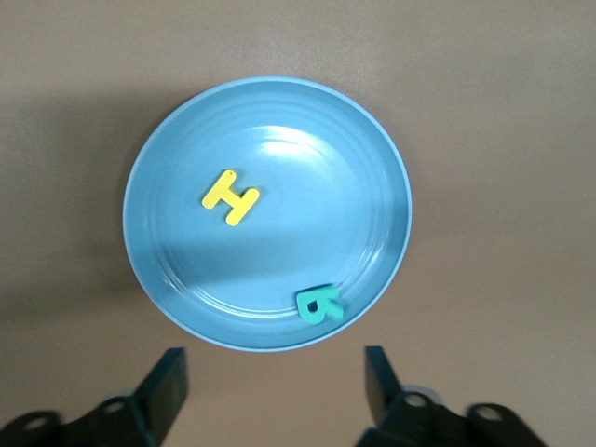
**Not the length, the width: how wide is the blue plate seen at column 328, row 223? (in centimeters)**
19.4 centimetres

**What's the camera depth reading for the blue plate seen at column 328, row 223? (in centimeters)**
27.3 centimetres

